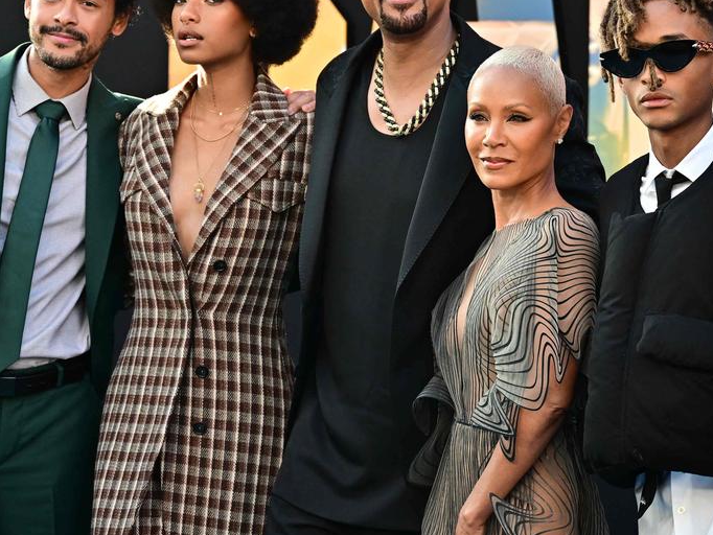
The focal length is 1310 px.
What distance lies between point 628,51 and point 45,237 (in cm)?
179

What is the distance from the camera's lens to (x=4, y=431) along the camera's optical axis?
3702 millimetres

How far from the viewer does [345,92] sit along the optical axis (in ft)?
11.4

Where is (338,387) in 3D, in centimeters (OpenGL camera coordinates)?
(-5, -31, -336)

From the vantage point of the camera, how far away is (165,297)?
3631 mm

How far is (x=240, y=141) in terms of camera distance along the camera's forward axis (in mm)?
3662

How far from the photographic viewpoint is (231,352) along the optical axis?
142 inches

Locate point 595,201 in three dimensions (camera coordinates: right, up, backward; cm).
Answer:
(57, 16, -313)

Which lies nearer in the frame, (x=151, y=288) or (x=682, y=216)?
(x=682, y=216)

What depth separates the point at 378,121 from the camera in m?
3.41

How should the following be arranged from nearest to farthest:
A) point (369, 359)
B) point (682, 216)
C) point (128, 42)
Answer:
point (682, 216) < point (369, 359) < point (128, 42)

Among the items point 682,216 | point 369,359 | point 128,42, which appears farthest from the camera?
point 128,42

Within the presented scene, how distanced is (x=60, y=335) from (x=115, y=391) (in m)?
0.25

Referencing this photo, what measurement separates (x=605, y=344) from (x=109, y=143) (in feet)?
5.96

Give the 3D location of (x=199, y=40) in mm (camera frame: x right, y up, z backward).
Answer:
(-442, 640, -3709)

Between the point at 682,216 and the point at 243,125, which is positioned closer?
the point at 682,216

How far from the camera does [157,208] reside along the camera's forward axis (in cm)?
363

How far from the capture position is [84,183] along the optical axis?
12.6 feet

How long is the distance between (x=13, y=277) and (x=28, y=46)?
30.6 inches

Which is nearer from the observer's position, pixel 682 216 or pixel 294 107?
pixel 682 216

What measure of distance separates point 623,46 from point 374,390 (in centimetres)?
105

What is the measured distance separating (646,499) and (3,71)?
7.41 ft

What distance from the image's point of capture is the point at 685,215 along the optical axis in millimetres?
2674
